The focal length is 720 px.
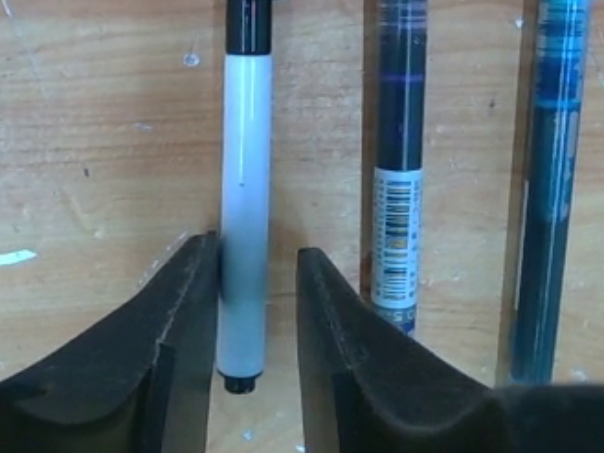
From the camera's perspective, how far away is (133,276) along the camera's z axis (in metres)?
0.149

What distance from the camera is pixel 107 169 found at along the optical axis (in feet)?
0.464

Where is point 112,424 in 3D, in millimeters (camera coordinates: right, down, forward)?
(-17, 18, 64)

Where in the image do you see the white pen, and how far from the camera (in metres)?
[245, 184], 0.140 metres

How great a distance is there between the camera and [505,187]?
0.527 feet

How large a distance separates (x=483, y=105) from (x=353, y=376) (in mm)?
89

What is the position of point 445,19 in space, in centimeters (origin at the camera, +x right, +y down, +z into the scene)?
(2.9, -4.3, 14.7)

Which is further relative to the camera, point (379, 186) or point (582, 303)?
point (582, 303)

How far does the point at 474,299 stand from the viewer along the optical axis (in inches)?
6.60

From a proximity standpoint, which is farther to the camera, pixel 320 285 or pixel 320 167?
pixel 320 167

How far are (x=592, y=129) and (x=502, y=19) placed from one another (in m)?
0.033

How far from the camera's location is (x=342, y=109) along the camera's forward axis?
0.148m

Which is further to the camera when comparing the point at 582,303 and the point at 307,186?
the point at 582,303

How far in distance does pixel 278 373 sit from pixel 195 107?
0.062 meters

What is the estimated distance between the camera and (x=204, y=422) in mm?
156

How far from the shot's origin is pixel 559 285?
0.161 metres

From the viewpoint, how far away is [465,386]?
3.22 inches

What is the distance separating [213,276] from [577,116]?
0.081 m
